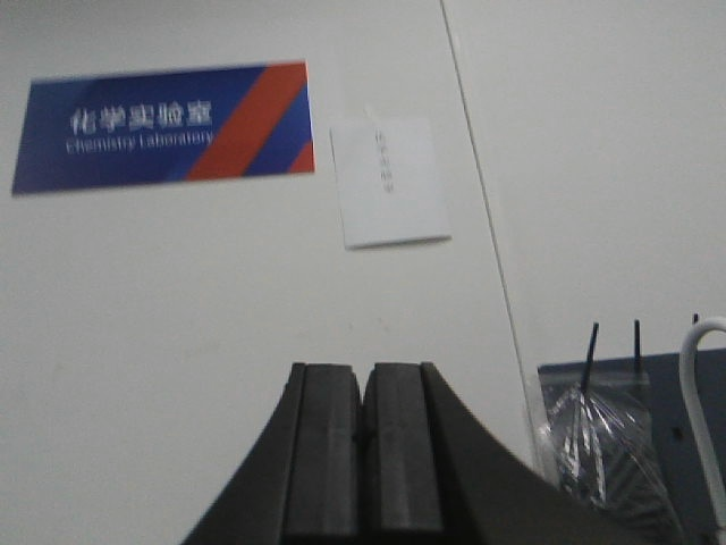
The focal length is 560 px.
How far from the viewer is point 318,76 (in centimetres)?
115.2

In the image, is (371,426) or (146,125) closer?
(371,426)

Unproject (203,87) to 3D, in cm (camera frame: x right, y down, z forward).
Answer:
(-34.5, -35.7, 122.1)

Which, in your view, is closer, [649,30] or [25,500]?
[25,500]

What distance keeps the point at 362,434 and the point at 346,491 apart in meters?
0.013

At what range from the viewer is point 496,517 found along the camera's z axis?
0.214 feet

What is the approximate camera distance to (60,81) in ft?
4.600

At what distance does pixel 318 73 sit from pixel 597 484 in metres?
1.042

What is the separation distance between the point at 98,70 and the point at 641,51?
1311 millimetres

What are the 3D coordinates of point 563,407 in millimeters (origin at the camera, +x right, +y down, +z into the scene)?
(328, 253, 932)

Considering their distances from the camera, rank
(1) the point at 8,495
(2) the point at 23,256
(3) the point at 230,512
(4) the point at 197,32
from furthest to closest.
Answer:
1. (4) the point at 197,32
2. (2) the point at 23,256
3. (1) the point at 8,495
4. (3) the point at 230,512

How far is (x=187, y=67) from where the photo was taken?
1.273m

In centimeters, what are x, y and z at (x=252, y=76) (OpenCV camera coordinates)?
(-23.8, -37.9, 121.2)

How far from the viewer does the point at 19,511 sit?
911 millimetres

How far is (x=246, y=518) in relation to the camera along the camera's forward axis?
2.71 inches

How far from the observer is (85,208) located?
0.958 m

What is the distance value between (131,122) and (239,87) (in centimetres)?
23.2

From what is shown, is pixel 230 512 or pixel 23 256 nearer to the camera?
pixel 230 512

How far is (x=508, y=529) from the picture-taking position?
0.063m

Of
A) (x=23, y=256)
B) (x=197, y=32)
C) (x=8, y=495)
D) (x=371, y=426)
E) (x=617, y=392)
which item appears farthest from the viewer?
(x=197, y=32)

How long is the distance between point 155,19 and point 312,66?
519 millimetres

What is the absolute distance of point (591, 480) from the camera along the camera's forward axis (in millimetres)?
1192
